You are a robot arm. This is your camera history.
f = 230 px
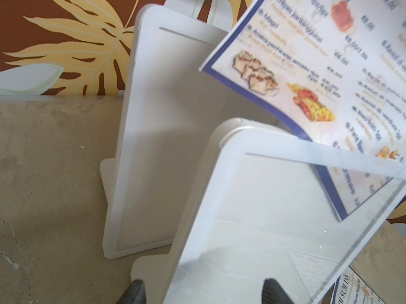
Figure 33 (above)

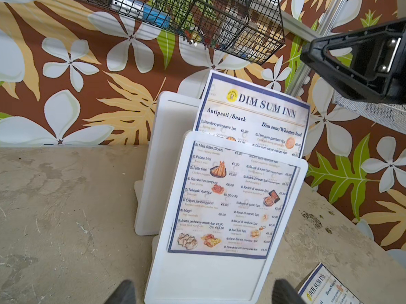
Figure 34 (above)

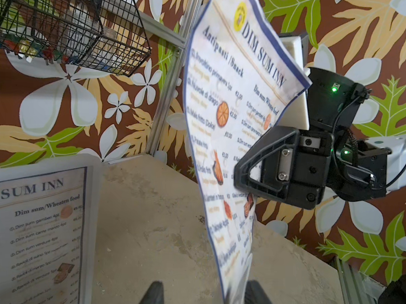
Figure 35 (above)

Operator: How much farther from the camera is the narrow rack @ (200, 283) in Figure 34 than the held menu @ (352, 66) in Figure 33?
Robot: 17.0 cm.
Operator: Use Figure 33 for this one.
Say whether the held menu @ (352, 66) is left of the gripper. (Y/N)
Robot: N.
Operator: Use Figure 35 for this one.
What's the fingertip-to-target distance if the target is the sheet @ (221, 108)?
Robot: Around 9.1 cm.
